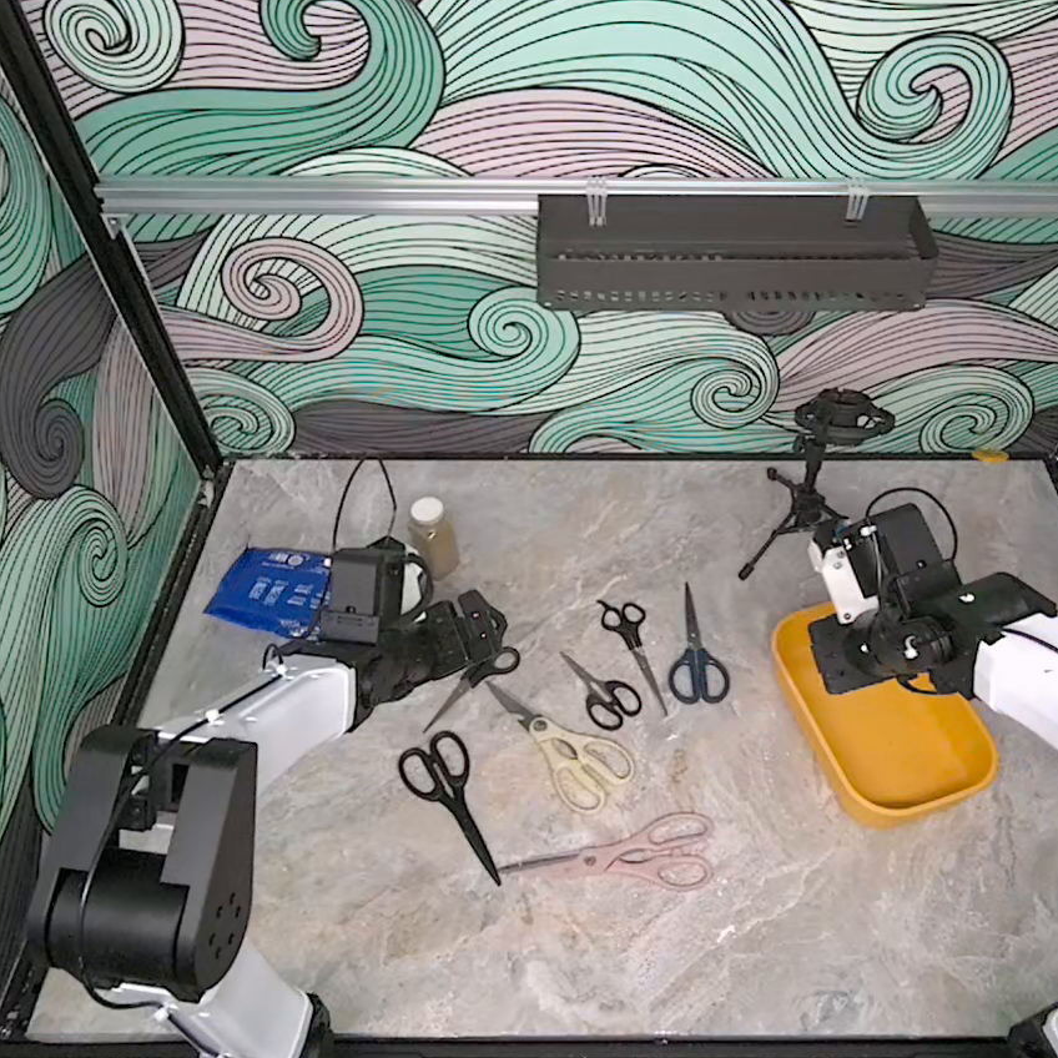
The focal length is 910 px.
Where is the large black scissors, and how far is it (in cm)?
(439, 772), 94.0 cm
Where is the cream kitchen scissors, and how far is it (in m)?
(579, 766), 0.938 m
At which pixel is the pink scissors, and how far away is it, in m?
(655, 852), 0.885 m
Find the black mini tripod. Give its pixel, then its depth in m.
(837, 414), 0.886 m
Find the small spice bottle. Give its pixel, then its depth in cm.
(436, 538), 104.8 cm
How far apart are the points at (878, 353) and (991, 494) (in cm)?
24.7
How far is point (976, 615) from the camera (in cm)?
60.1
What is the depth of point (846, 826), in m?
0.905
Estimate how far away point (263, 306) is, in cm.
110.2
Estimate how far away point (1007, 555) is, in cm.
113.4
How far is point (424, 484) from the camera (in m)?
1.214
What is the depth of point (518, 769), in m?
0.947
